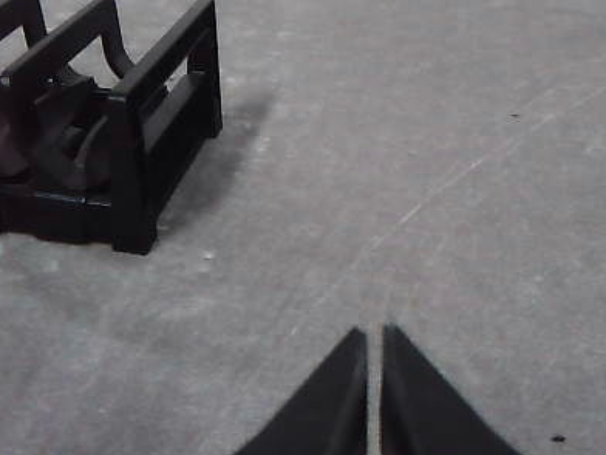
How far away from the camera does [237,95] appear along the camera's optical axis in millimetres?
451

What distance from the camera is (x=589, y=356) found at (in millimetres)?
277

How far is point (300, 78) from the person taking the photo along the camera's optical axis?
47.2 cm

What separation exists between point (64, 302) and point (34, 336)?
2.0 cm

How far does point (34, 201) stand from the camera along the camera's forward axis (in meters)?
0.323

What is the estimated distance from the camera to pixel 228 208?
35.3cm

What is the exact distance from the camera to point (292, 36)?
52.9 centimetres

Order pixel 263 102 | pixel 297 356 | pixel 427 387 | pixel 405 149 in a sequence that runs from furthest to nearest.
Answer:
1. pixel 263 102
2. pixel 405 149
3. pixel 297 356
4. pixel 427 387

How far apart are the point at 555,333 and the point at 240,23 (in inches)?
14.33

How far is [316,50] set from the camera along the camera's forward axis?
512 mm

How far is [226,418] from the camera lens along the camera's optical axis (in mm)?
254

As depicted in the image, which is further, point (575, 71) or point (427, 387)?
point (575, 71)

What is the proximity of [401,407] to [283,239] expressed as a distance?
243mm

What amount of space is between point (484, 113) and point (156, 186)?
219 mm

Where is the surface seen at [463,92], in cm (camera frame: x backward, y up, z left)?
(-46.2, 9.2, -10.9)

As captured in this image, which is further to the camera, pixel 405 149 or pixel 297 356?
pixel 405 149

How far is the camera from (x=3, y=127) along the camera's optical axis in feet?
1.131

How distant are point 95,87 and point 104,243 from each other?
0.116 metres

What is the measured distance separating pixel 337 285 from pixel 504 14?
38.2 centimetres

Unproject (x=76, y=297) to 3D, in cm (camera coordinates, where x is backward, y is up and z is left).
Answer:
(-30.2, -2.9, 9.3)

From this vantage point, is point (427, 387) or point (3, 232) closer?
point (427, 387)

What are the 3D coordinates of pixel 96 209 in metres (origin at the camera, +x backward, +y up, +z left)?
(-0.321, 0.008, 0.091)

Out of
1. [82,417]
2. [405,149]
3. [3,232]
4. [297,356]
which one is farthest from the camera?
[405,149]
